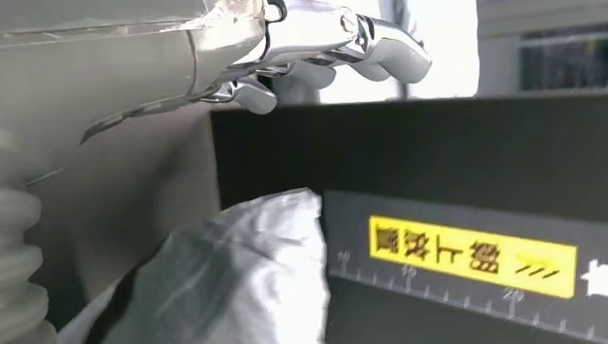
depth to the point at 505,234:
17.6cm
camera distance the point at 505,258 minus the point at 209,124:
-10.9cm
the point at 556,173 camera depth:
16.0cm
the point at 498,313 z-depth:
18.5cm
